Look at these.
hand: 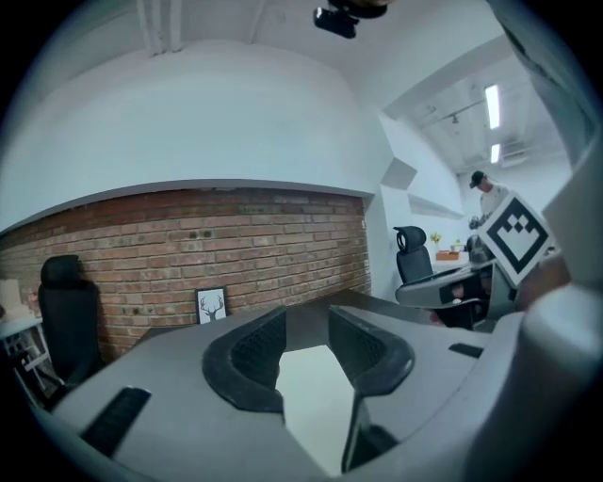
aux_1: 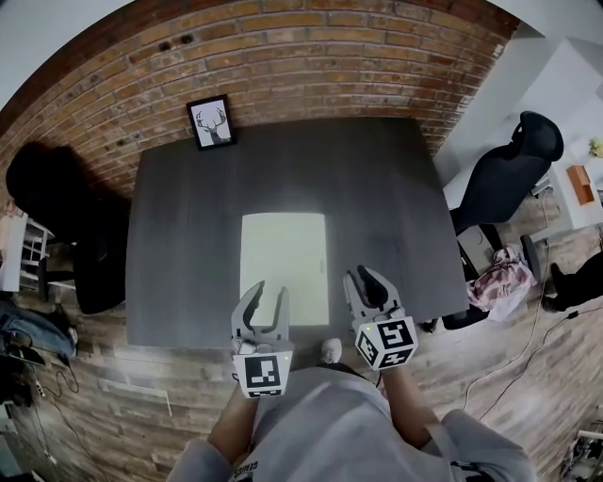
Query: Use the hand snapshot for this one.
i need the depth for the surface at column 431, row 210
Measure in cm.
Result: 171.7 cm, roughly.
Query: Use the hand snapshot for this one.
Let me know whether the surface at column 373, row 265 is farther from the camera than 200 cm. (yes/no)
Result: no
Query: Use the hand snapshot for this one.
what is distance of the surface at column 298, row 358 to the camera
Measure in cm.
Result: Around 30.5 cm.
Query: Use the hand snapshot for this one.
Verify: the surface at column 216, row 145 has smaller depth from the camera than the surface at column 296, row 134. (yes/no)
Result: yes
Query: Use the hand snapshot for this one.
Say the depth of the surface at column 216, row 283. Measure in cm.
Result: Estimated at 61.1 cm.
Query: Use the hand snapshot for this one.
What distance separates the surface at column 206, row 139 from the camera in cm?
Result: Estimated at 50.3 cm.
